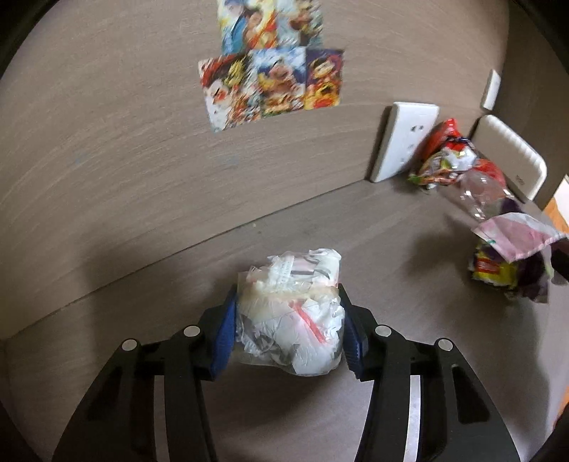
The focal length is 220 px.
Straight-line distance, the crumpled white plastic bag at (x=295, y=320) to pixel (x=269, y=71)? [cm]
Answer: Around 11.6 cm
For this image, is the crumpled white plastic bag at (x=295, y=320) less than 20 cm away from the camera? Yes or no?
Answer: Yes
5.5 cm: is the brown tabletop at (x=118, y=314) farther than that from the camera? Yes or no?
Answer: Yes
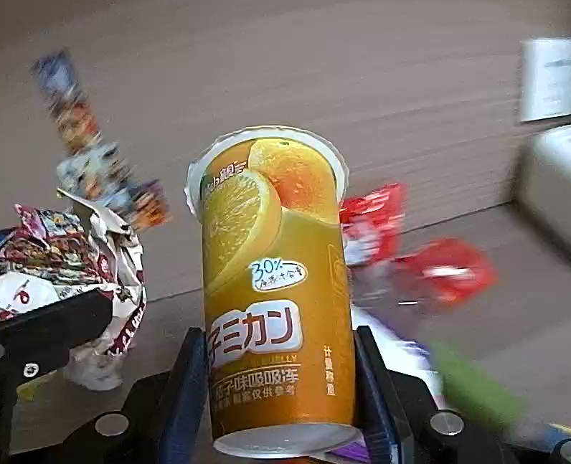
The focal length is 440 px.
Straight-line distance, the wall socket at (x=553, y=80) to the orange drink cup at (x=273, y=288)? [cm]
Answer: Around 42.1 cm
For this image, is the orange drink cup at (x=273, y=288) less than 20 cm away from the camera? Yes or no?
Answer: Yes
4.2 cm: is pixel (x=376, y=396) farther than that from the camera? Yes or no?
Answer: Yes
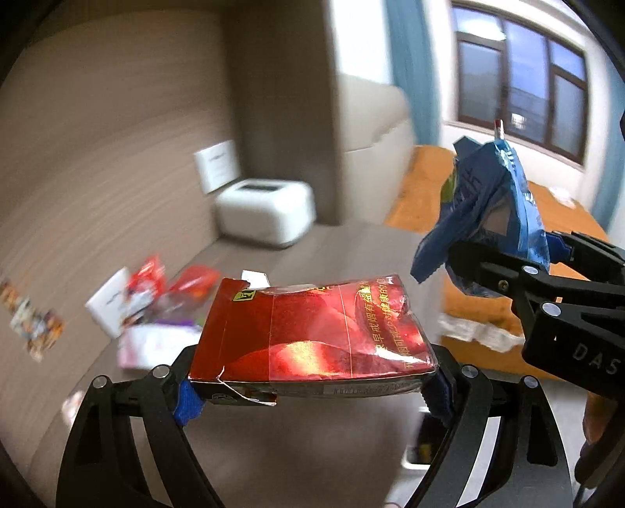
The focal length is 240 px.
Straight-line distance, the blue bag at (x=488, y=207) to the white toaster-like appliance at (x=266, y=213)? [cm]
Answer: Around 34.4 cm
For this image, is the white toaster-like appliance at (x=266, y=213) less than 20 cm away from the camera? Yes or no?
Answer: No
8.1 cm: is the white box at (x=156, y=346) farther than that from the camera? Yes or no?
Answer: Yes
